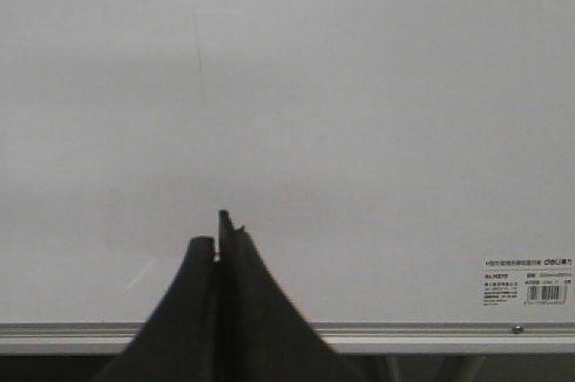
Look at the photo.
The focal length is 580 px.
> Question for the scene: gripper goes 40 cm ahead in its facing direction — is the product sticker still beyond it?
Nope.
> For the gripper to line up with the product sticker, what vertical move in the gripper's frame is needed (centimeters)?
12.2 cm down.
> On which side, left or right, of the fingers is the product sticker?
Right.
